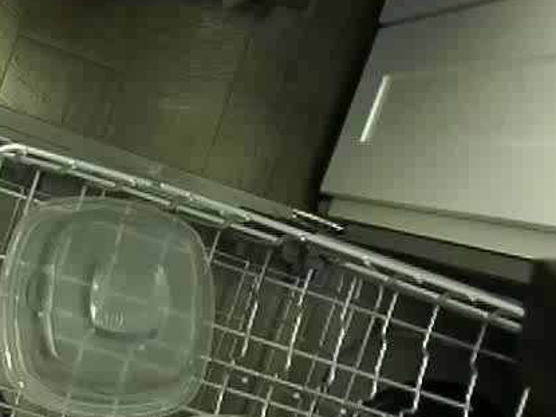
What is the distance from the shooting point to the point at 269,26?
140.7 centimetres

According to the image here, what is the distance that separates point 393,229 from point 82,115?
1.525 feet

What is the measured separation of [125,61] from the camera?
1.348 meters

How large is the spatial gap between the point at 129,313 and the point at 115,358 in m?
0.037

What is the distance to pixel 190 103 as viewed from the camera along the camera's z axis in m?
1.385

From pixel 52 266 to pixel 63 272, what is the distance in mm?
10

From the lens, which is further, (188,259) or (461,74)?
(461,74)

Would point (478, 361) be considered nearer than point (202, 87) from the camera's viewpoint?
Yes

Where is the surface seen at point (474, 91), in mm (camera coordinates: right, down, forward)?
(194, -119, 1062)

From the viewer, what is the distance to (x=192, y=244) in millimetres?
812

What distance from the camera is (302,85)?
143.2 centimetres

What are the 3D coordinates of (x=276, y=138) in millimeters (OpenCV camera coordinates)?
(-6, -99, 1429)

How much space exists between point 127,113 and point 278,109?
0.709ft

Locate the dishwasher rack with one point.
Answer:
(180, 200)

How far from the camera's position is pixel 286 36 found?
4.645ft

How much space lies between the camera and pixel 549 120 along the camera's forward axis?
0.925 m

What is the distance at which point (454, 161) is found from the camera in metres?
1.053

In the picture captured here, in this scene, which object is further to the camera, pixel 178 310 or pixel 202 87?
pixel 202 87
